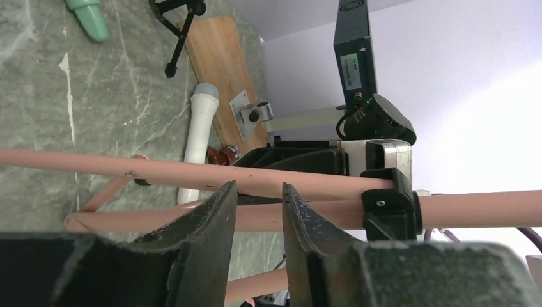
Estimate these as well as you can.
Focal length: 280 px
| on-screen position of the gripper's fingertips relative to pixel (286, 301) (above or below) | above |
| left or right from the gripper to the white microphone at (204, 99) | left |
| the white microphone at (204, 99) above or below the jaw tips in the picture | above |
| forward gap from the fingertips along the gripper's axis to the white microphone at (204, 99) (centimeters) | 29.4 |
